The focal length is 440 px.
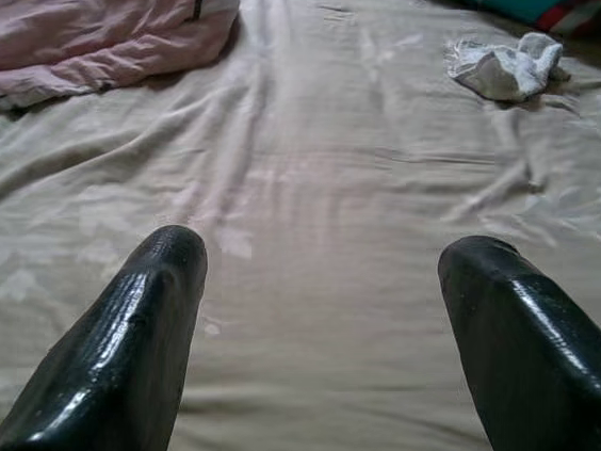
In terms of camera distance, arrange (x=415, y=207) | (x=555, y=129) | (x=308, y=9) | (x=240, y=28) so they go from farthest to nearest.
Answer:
(x=308, y=9) > (x=240, y=28) > (x=555, y=129) > (x=415, y=207)

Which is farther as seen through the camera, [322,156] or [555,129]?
[555,129]

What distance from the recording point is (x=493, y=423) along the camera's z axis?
0.078 meters

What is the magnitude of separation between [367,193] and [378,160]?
6.0 cm

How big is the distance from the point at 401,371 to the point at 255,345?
0.099 metres

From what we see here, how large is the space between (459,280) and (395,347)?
218mm

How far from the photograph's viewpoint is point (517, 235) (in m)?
0.393

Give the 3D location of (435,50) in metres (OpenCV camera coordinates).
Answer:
(0.211, -0.274, 0.672)

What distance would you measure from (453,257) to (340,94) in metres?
0.488

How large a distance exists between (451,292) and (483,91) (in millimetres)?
576

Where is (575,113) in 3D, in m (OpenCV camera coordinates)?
(0.373, -0.152, 0.582)

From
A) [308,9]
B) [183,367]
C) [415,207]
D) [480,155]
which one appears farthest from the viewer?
[308,9]

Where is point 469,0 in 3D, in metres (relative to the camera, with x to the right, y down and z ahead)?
(0.315, -0.420, 0.801)

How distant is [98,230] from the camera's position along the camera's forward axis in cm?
34.8

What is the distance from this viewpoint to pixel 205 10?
0.563m

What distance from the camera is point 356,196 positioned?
0.412m

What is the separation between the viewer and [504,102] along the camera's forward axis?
58.3 cm

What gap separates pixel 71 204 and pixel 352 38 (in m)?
0.502

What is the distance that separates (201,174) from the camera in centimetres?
41.2

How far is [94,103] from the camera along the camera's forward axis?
479mm

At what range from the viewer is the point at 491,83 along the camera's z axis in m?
0.587

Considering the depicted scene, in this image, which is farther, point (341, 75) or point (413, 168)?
point (341, 75)
